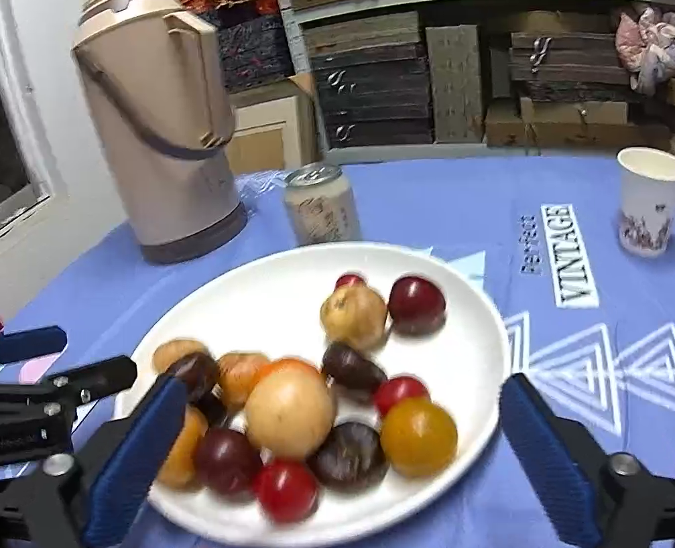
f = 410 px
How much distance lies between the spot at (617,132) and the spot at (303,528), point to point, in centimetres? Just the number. 130.0
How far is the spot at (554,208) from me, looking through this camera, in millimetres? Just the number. 400
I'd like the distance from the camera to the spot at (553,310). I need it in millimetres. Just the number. 281
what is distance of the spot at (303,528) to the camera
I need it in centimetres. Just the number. 17.1
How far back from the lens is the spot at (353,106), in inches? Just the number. 52.1
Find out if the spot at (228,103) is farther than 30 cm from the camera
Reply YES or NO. YES
